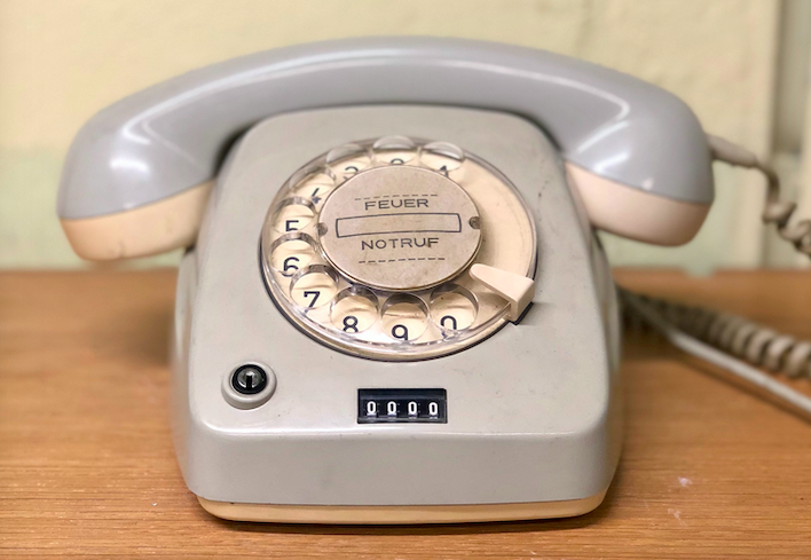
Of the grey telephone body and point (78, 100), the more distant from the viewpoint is point (78, 100).
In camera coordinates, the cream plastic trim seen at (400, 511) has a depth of 345 millimetres.
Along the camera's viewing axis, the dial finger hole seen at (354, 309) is 363 millimetres out.
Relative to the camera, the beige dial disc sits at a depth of 367 millimetres.
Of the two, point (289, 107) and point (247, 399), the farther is point (289, 107).
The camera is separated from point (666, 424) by 415 millimetres.
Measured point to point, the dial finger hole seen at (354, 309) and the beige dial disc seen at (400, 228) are 29 millimetres apart.
